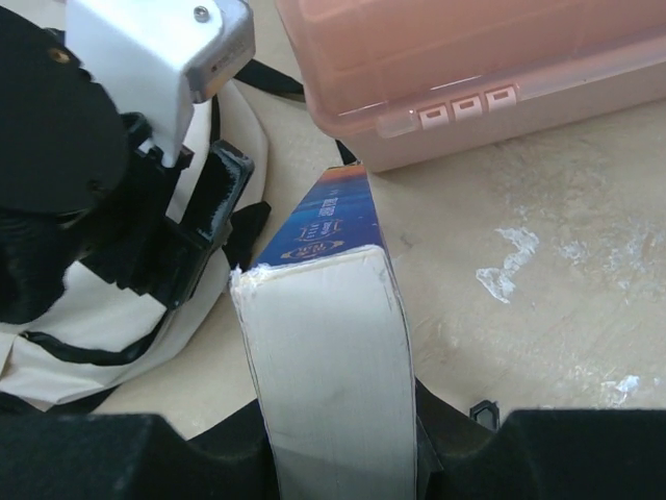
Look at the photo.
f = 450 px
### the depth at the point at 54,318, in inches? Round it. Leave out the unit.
16

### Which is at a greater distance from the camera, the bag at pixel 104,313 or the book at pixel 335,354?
bag

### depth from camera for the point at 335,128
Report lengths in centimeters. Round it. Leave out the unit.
28

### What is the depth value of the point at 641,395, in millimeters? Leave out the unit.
297

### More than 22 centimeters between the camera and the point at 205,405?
yes

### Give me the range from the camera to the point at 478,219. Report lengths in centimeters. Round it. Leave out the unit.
36

